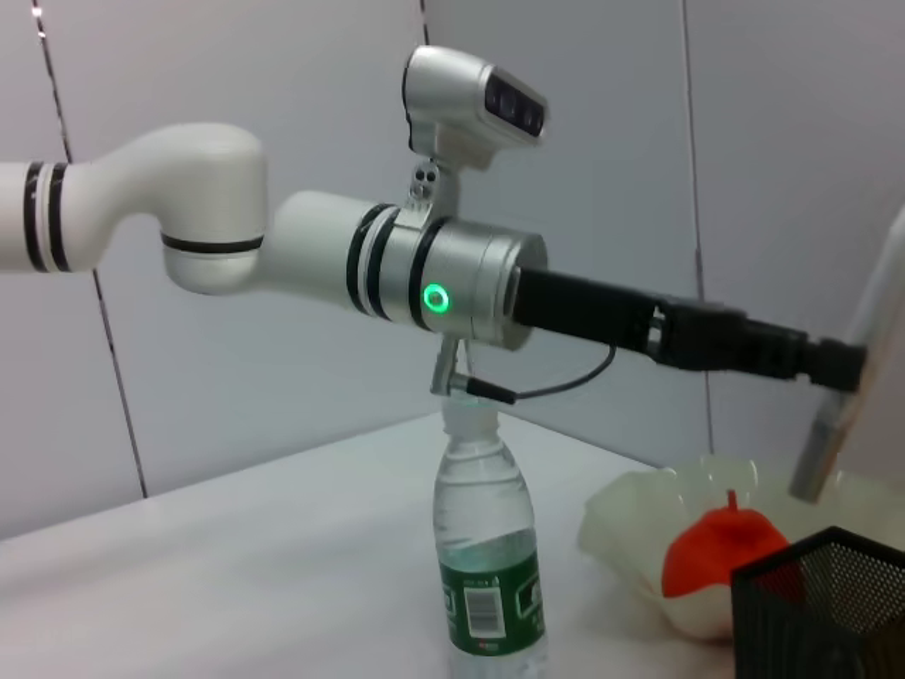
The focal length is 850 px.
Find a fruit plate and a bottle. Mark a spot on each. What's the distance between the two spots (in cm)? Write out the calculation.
Fruit plate: at (637, 517), depth ≈ 63.4 cm
Bottle: at (482, 501), depth ≈ 48.6 cm
Gap across the image ≈ 12.4 cm
Depth gap = 63.4 - 48.6 = 14.8 cm
Total distance = sqrt(gap across the image^2 + depth gap^2) = sqrt(12.4^2 + 14.8^2) = 19.3 cm
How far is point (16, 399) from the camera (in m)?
0.849
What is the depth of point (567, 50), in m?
0.789
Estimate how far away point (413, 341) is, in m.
1.045
